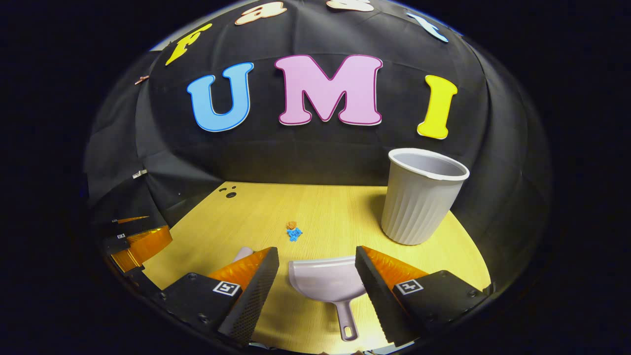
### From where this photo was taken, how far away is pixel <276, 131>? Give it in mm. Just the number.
575

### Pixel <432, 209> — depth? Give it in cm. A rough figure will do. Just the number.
29

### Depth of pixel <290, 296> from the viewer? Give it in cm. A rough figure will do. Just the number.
25

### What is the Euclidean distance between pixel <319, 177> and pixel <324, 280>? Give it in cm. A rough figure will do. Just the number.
49

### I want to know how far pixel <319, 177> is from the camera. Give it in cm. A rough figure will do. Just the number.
70

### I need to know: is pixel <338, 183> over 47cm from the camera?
yes

